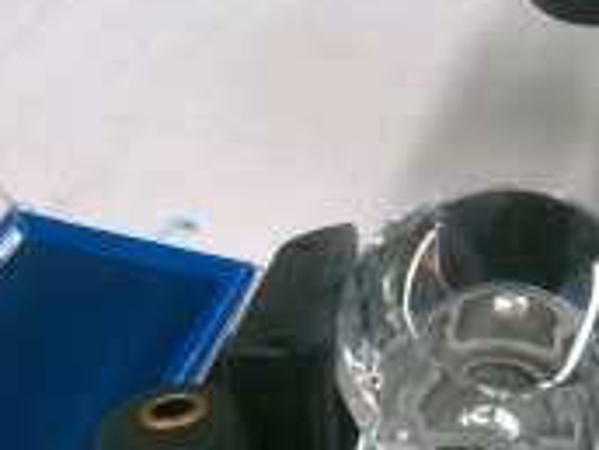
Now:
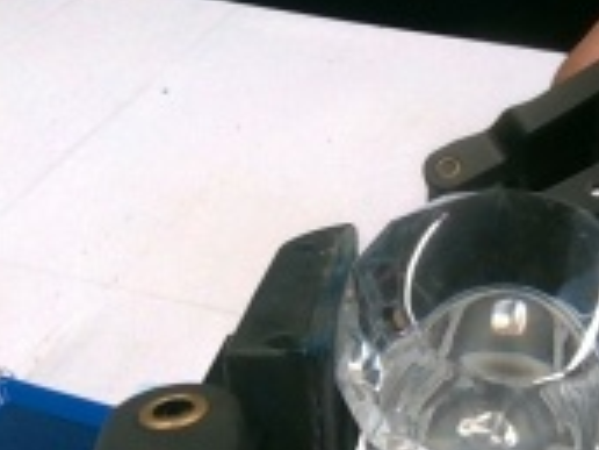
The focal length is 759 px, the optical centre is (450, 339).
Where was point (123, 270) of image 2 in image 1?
[141, 102]
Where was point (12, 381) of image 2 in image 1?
[33, 218]
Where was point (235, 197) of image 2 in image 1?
[254, 21]
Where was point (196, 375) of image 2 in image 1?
[225, 207]
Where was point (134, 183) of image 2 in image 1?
[145, 10]
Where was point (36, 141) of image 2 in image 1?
out of view
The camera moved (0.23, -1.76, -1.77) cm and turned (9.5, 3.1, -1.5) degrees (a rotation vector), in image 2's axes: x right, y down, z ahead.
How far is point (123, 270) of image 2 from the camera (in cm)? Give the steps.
Match in image 1: (141, 102)
Lens distortion: small
Without the rotation = (141, 102) rotated by (-9.5, -3.1, 1.5) degrees = (109, 222)
Shift in y = 222 - 270 = -48 px
Pixels from centre = 222 - 339 = -117 px
Depth = (focal length · move down - pixels from centre · move ahead) / shift = (759 · (-1.76) - (-117) · (-1.77)) / (-48) = (-1335.84 - 207.09) / (-48) = -1542.93 / (-48) = 32.1 cm
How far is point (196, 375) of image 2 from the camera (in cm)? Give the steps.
Match in image 1: (225, 207)
Lens distortion: small
Without the rotation = (225, 207) rotated by (-9.5, -3.1, 1.5) degrees = (185, 327)
Shift in y = 327 - 375 = -48 px
Pixels from centre = 327 - 339 = -12 px
Depth = (focal length · move down - pixels from centre · move ahead) / shift = (759 · (-1.76) - (-12) · (-1.77)) / (-48) = (-1335.84 - 21.24) / (-48) = -1357.08 / (-48) = 28.3 cm
